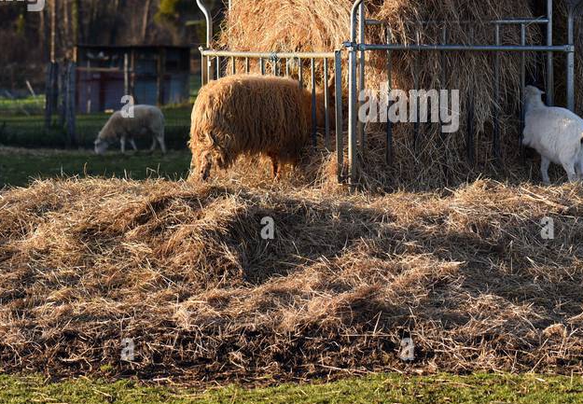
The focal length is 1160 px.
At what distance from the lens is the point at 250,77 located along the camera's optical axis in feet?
44.9

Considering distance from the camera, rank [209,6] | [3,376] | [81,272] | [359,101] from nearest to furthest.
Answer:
[3,376] → [81,272] → [359,101] → [209,6]

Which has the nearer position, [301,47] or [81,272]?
[81,272]

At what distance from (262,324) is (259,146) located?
515 cm

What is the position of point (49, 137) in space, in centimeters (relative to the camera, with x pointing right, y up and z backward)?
(-543, 147, -2682)

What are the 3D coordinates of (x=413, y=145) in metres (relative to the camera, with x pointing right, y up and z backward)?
(1.42, 0.66, -13.40)

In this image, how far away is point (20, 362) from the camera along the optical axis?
8.62 metres

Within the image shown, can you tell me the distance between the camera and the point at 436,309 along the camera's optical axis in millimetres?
9040

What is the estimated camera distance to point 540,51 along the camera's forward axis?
1454cm

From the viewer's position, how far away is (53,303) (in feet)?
31.6

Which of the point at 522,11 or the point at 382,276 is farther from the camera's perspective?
the point at 522,11

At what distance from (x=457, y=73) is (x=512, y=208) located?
3097mm

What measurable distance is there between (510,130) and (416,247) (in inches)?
169

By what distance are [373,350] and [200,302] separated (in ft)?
5.20

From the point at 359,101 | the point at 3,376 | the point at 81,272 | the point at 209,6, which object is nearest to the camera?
the point at 3,376

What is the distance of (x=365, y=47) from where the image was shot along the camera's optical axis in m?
13.0

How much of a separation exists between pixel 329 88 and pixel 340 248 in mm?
4496

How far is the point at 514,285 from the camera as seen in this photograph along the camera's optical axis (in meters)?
9.53

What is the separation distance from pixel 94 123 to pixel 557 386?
26.3 metres

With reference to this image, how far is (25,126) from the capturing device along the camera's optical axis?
99.7ft

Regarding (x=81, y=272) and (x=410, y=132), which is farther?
(x=410, y=132)

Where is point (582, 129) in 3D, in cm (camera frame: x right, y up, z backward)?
(330, 82, -1290)

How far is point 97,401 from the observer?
24.9 ft
